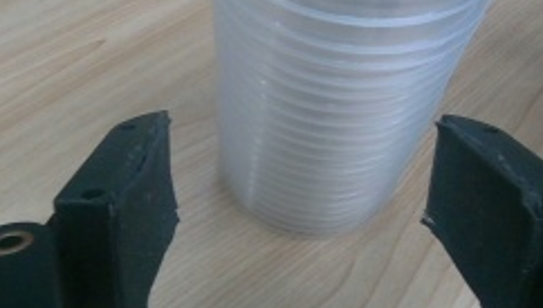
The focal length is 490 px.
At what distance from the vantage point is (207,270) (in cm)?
17.0

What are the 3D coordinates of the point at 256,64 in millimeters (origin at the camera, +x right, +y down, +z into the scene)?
(-4, -23, 126)

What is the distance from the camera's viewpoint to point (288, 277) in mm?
170

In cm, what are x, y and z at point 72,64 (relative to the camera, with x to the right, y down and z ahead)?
(-9.2, -4.2, 22.2)

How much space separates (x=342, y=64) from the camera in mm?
115

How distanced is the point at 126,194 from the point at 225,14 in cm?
6.7

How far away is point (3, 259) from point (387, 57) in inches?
3.42

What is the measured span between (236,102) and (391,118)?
0.150 feet

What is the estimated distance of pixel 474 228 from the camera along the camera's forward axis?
91 mm

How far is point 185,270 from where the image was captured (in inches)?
6.67

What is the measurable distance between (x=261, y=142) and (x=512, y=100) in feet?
0.45

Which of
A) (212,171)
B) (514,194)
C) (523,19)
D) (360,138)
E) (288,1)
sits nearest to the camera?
(514,194)

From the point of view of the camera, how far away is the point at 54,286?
0.06 meters

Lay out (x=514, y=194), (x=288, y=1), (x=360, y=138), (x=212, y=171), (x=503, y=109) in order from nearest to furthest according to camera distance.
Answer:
(x=514, y=194) < (x=288, y=1) < (x=360, y=138) < (x=212, y=171) < (x=503, y=109)

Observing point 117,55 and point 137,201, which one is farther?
point 117,55

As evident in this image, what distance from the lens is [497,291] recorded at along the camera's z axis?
0.09 m

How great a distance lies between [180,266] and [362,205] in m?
0.07

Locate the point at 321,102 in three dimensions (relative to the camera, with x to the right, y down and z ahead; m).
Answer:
(0.013, -0.013, 0.126)

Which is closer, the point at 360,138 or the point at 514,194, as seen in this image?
the point at 514,194

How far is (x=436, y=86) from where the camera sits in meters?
0.13

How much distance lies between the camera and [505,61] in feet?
0.78

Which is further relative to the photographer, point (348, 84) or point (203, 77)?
point (203, 77)

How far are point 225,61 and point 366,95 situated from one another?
42 mm
